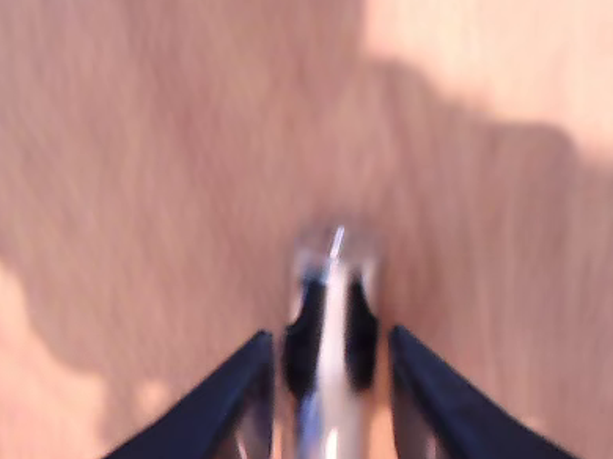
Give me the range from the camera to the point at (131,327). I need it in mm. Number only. 155
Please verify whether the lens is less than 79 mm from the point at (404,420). nope
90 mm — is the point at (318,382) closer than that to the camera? nope
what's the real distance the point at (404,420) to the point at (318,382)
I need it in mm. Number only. 20
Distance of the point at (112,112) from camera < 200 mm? yep
